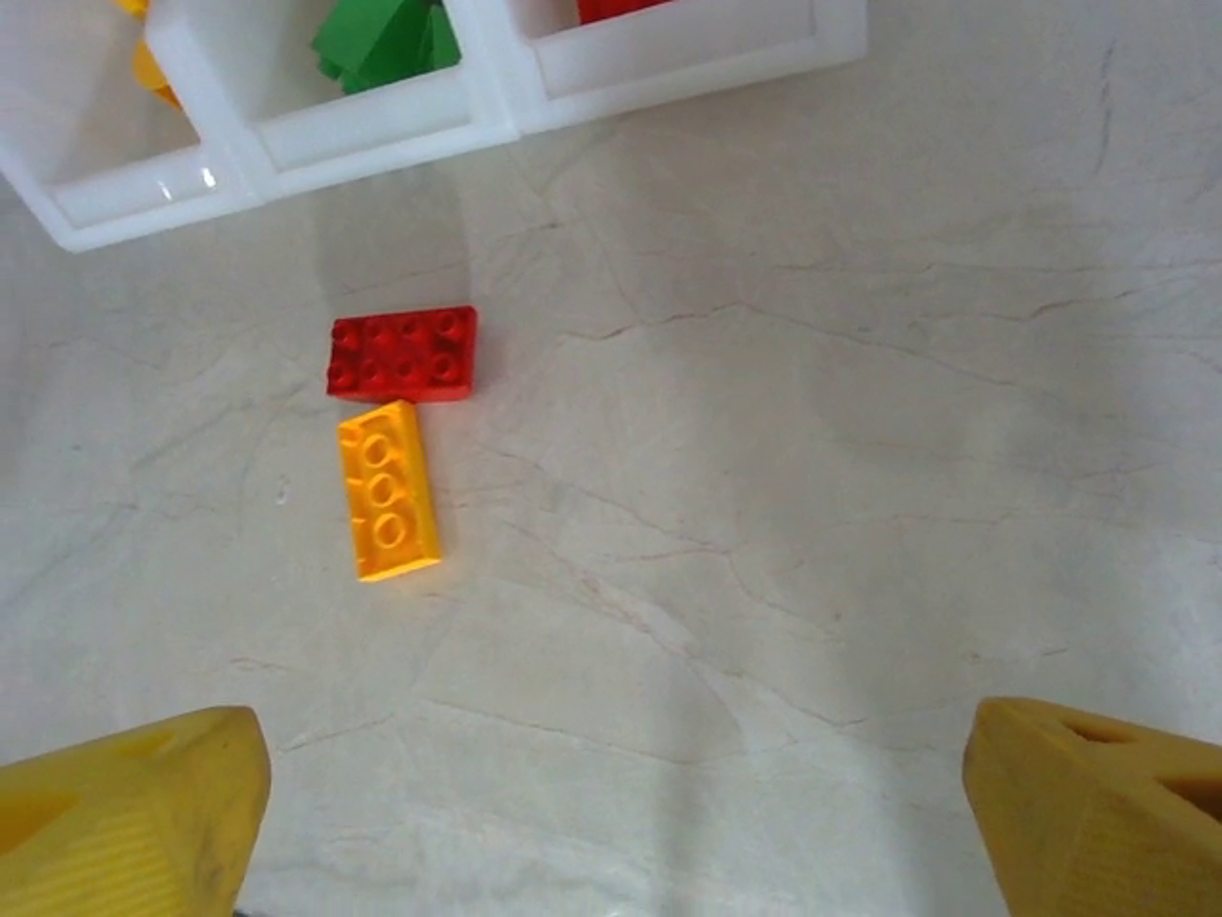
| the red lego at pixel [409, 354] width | 3 centimetres |
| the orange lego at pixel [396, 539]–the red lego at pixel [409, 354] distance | 7 centimetres |
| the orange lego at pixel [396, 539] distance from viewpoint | 28 centimetres |
